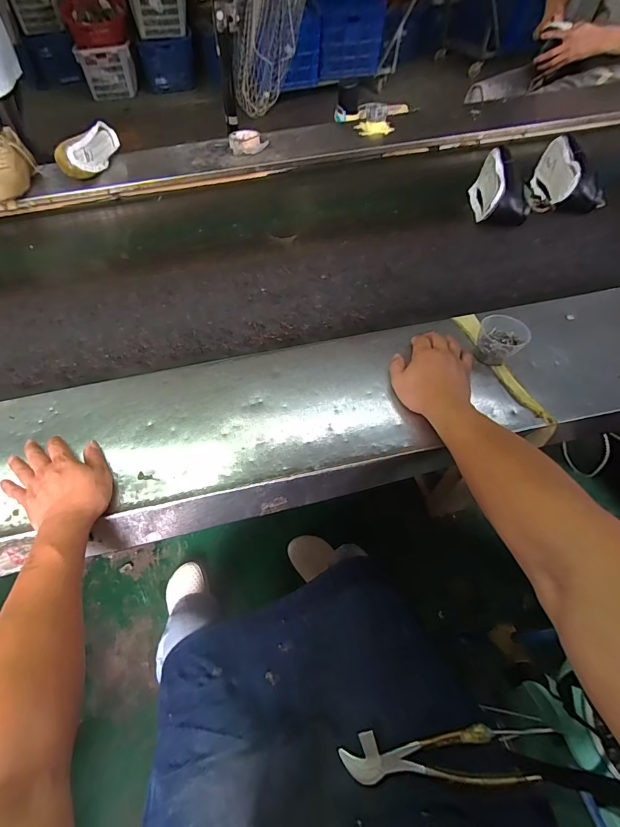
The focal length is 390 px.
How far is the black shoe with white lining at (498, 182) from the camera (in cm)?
84.9
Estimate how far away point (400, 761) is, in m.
0.409
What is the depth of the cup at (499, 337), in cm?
55.1
